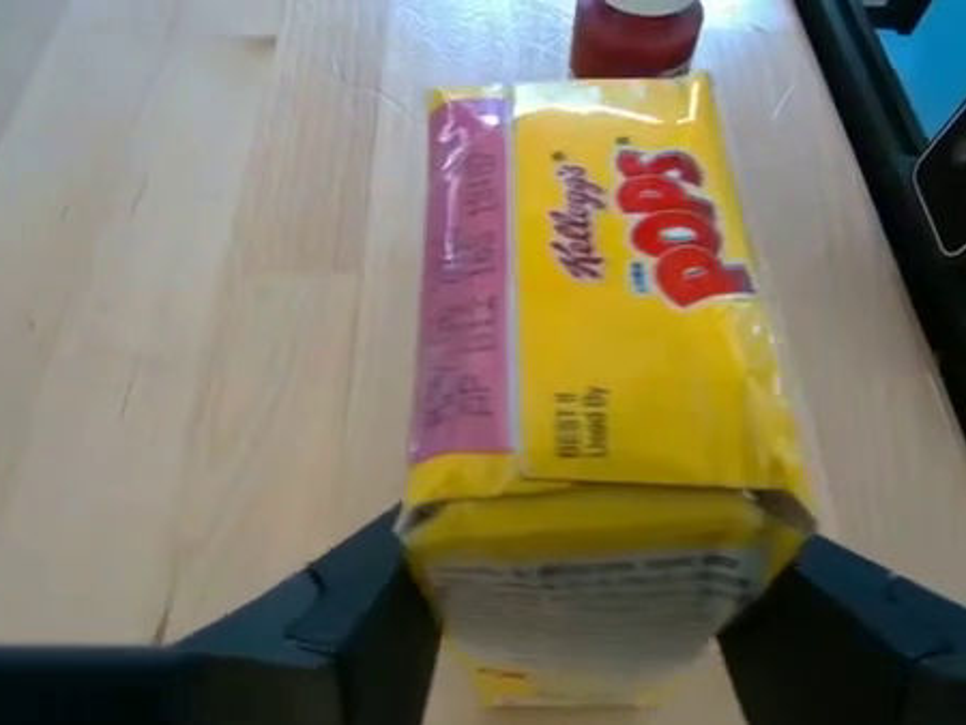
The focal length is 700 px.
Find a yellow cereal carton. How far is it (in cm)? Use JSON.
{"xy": [604, 524], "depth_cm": 6.6}
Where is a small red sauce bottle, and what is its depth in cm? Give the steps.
Location: (615, 41)
Endpoints: (574, 38), (696, 38)
Span in pixels = 696 - 574 = 122 px
Physical span ≈ 3.3 cm
Depth = focal length × physical span / span in pixels = 700 × 3.3 / 122 = 18.9 cm
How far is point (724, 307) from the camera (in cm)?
7.4
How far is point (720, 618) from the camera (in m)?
0.086
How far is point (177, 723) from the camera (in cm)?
3.6
